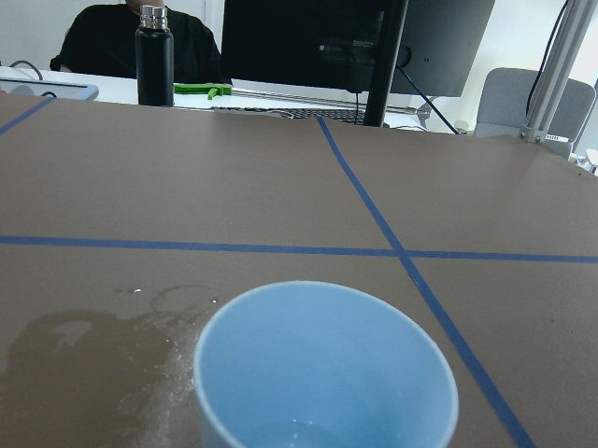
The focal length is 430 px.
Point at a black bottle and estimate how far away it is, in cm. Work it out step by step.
Location: (154, 42)
Opposite edges: (136, 56), (173, 56)
Size in pixels = 173 - 136 = 37 px
Actual size ~ 6.7 cm
Depth = focal length * actual size / size in pixels = 430 * 6.7 / 37 = 77.9 cm
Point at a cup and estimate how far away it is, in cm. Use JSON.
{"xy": [310, 364], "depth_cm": 16.9}
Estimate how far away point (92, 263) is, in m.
0.292
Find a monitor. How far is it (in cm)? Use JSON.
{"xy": [297, 42], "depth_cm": 75.4}
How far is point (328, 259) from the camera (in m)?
0.336
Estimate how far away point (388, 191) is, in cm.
47.5
